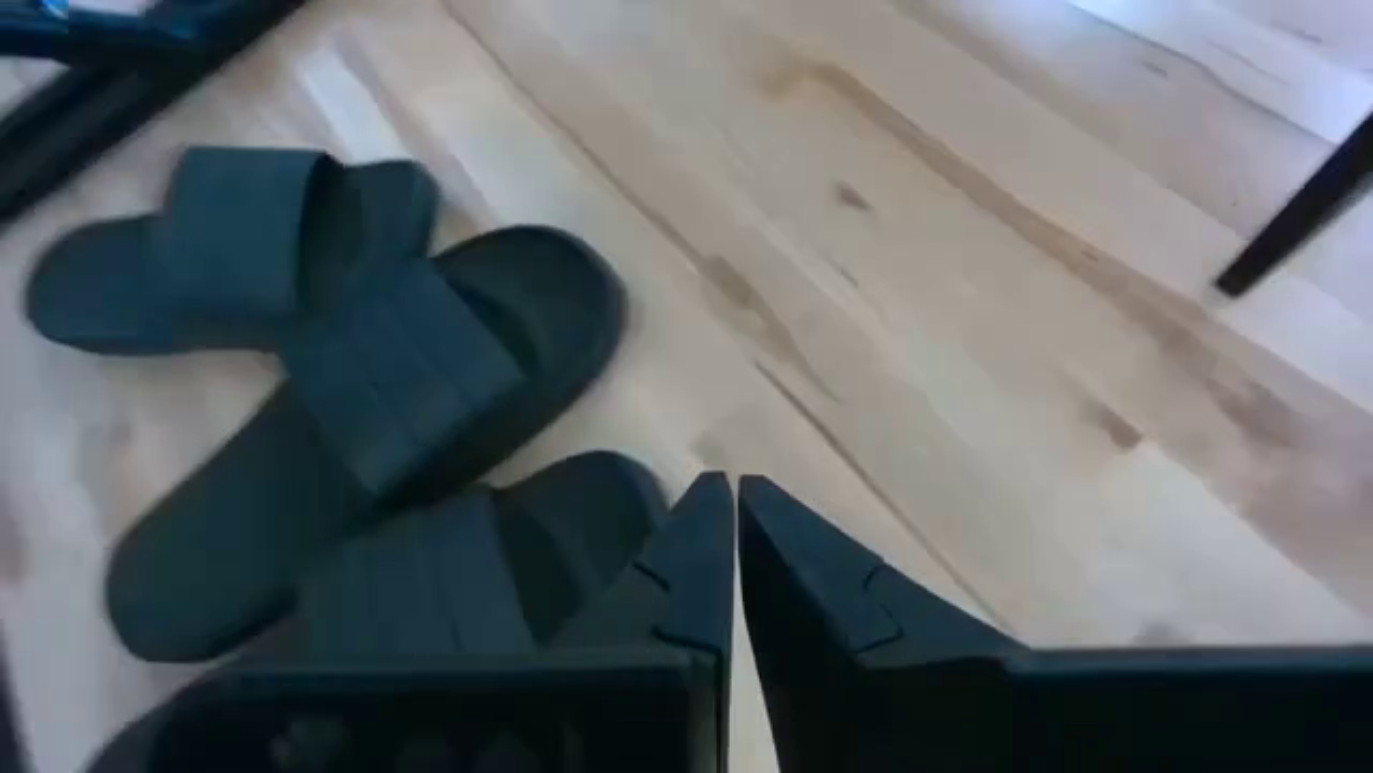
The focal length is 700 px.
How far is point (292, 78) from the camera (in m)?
0.438
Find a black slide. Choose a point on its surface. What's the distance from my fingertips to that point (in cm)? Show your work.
Where the fingertips would meet: pixel (754, 505), depth ≈ 10.9 cm
Black slide: pixel (455, 355), depth ≈ 27.1 cm
Ahead = object depth - fingertip depth = 27.1 - 10.9 = 16.2 cm
Right of the fingertips ≈ -10.0 cm
Down from the fingertips ≈ -3.1 cm
Total distance = sqrt(ahead^2 + right^2 + down^2) = sqrt(16.2^2 + (-10.0)^2 + (-3.1)^2) = 19.3 cm
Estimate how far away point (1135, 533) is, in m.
0.245
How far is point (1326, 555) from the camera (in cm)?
23.0
